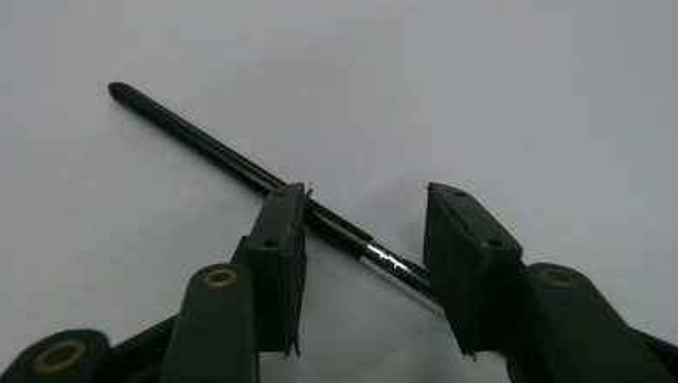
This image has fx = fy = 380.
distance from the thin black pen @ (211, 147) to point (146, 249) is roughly 1.4 inches
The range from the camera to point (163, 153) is 4.8 inches.
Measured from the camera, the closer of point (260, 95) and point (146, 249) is point (146, 249).
